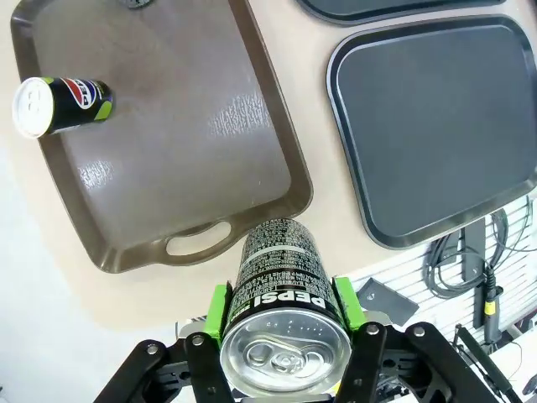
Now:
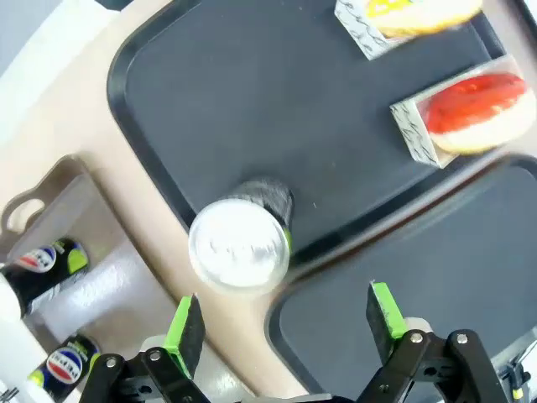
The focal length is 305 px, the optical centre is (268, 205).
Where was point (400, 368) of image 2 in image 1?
on the gripper
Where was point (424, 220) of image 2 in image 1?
[450, 28]
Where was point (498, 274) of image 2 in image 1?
[500, 101]
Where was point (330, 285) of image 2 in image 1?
[382, 50]
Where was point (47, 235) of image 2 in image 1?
out of view
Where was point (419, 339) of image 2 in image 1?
on the gripper
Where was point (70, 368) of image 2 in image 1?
[86, 92]
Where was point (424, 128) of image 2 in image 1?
out of view
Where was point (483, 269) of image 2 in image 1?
[489, 88]
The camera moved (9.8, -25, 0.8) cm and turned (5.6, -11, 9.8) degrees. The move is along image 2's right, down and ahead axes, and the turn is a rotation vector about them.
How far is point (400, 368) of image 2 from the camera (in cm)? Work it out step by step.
Same point in image 1: it moves with the camera, so can't triangulate
Depth: about 7.8 cm
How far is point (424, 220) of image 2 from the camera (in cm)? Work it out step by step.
Same point in image 1: (450, 28)
Lens distortion: too large to triangulate
Depth: about 25.8 cm
